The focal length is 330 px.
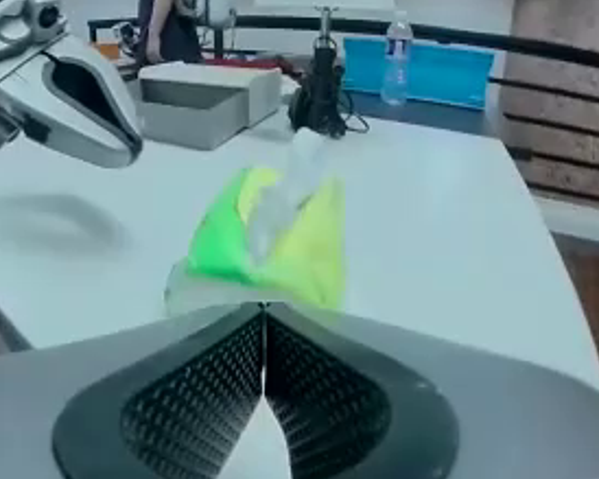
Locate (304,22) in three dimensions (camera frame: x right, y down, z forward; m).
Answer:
(0.056, -1.216, 1.605)

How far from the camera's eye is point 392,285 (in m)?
0.247

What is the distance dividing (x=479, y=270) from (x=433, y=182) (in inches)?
6.17

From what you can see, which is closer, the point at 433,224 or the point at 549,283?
the point at 549,283

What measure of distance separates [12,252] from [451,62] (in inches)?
36.02

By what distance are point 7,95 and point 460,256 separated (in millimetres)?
352

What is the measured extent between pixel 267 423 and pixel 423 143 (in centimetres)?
46.4

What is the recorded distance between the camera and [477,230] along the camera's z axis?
0.309 meters

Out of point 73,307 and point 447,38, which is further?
point 447,38

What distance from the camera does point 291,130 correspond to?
0.514 meters

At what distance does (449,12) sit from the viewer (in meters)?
4.203

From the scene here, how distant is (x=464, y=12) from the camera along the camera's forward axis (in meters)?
4.145

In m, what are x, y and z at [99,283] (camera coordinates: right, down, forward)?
(-0.143, 0.038, 0.221)

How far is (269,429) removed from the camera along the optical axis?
15.8 centimetres

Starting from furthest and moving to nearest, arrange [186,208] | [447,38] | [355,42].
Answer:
[447,38] > [355,42] > [186,208]

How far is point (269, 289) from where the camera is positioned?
16.6cm

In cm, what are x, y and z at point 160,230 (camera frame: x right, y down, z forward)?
(-12.2, -0.4, 27.9)

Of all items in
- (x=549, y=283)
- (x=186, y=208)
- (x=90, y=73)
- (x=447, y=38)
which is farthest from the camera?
(x=447, y=38)

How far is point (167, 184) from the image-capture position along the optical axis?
0.343m

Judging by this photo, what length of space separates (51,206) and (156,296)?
18.1cm

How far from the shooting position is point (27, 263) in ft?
0.723

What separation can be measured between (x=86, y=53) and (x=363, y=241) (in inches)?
10.96

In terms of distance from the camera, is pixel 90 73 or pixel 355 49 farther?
pixel 355 49
